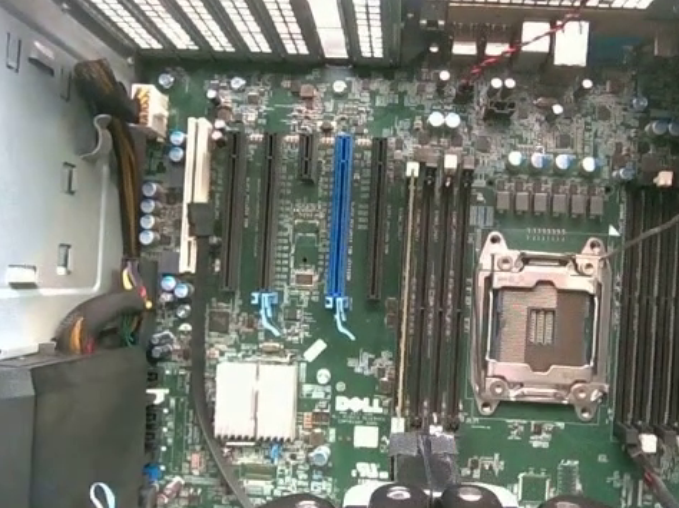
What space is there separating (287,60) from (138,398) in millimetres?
203

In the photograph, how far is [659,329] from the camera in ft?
0.979

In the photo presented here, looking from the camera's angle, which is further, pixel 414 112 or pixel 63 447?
pixel 414 112

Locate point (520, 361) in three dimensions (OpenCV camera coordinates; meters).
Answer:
(0.101, 0.060, 0.306)

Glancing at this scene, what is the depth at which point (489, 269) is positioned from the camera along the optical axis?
31.2 cm

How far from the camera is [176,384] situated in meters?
0.329

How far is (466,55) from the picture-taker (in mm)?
307

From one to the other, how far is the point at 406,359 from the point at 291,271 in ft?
0.270

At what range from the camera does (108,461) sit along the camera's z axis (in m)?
0.267

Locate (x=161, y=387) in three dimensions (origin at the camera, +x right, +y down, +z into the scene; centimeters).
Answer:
(-10.2, 7.7, 33.0)

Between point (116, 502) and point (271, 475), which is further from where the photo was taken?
point (271, 475)

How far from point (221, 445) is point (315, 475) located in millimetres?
57

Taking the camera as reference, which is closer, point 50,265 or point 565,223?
point 50,265

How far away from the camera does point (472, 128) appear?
0.319 m

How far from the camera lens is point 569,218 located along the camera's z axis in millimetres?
310

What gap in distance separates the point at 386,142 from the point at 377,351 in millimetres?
117

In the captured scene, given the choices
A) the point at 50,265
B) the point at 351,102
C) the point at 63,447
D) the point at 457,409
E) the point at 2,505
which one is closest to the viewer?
the point at 2,505

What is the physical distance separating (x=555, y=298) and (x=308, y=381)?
14.7 centimetres

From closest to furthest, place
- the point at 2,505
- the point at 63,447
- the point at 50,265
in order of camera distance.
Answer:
the point at 2,505 → the point at 63,447 → the point at 50,265

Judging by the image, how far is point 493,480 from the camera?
1.006ft

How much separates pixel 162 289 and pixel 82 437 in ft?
0.336

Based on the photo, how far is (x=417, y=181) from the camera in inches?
12.47

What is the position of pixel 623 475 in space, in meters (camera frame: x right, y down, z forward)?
(0.161, 0.126, 0.300)
